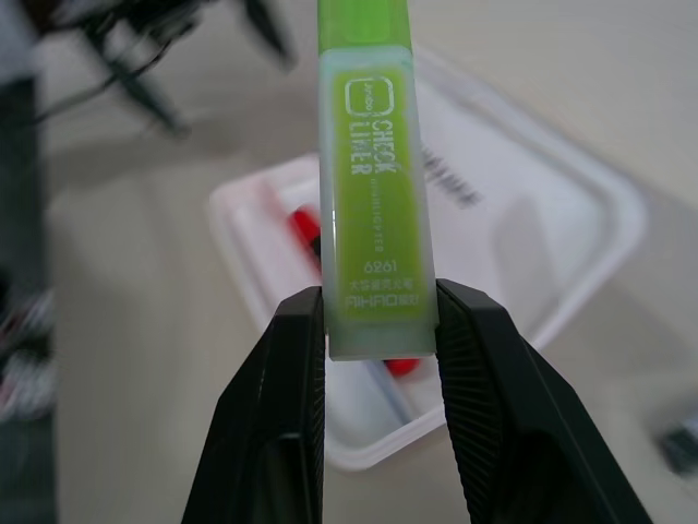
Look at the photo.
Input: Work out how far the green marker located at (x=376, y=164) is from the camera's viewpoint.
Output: 9.6 cm
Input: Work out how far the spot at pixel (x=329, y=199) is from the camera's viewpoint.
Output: 9.5 cm
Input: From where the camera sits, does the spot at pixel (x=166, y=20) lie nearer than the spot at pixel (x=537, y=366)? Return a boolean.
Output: False
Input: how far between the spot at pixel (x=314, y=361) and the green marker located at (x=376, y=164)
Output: 4.8 cm
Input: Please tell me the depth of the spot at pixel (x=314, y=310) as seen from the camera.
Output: 8.1 cm
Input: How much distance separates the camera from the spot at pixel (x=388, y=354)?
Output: 8.9 cm
